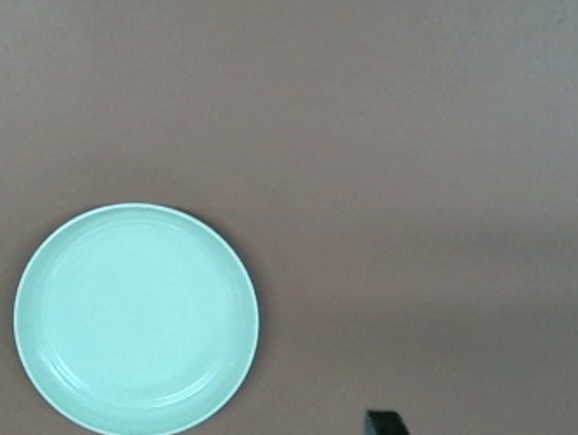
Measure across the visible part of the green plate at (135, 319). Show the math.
Physical size ≈ 20.0 cm
Opposite edges: (14, 321), (260, 321)
Apparent size = 260 - 14 = 246 px
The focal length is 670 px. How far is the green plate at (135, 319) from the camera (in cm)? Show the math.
Distance from the camera = focal length · physical size / apparent size = 670 · 20.0 / 246 = 54.5 cm
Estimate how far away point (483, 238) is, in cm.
55.8
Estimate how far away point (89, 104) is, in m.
0.545
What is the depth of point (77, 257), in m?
0.554
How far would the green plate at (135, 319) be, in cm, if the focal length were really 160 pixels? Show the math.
Distance from the camera = focal length · physical size / apparent size = 160 · 20.0 / 246 = 13.0 cm
